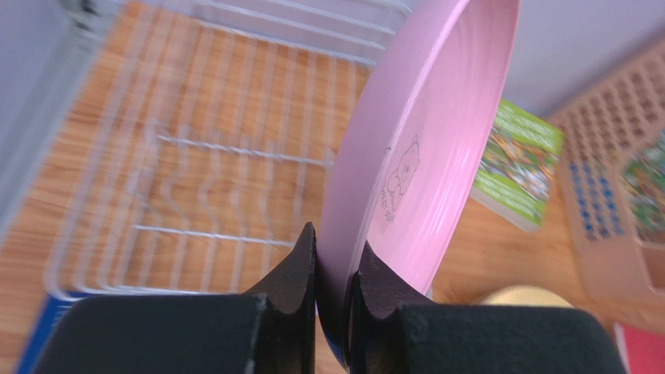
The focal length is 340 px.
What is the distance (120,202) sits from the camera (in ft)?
1.237

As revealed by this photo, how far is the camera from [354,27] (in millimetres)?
495

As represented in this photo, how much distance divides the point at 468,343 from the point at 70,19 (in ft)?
2.067

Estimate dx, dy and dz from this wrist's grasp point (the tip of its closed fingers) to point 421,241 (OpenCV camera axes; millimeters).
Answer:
(55, 14, 67)

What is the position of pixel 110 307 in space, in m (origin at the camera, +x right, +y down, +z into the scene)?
(-0.023, 0.012, 0.034)

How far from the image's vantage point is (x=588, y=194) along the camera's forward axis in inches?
20.58

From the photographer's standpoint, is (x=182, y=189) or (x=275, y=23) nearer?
(x=182, y=189)

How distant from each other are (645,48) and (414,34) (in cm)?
59.6

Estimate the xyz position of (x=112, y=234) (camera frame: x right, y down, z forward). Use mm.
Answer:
(-244, 47, 363)

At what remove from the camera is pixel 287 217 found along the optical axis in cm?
42.4

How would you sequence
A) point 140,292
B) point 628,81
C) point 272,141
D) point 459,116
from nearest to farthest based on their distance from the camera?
point 459,116 < point 140,292 < point 272,141 < point 628,81

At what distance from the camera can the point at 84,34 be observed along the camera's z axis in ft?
1.507

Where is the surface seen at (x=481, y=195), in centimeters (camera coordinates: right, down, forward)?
(21.3, 0.7, 49.6)

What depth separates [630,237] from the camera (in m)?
0.455

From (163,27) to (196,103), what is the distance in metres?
0.134

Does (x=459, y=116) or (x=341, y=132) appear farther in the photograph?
(x=341, y=132)

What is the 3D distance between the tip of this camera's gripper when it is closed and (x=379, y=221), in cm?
2.6

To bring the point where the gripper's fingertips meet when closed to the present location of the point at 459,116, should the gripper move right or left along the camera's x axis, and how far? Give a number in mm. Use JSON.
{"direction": "right", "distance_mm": 73}

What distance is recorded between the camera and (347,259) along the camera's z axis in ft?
0.312

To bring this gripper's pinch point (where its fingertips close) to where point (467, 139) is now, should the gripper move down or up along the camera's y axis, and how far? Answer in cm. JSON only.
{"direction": "up", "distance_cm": 5.1}

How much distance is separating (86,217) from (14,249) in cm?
6.6

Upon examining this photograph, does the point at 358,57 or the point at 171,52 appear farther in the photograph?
the point at 358,57

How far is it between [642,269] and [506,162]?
8.61 inches

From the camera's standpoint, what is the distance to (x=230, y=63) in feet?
1.588

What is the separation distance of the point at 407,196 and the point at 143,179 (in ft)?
1.104

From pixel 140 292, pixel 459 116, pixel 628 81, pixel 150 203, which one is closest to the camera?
pixel 459 116

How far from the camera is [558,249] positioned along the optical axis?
20.52 inches
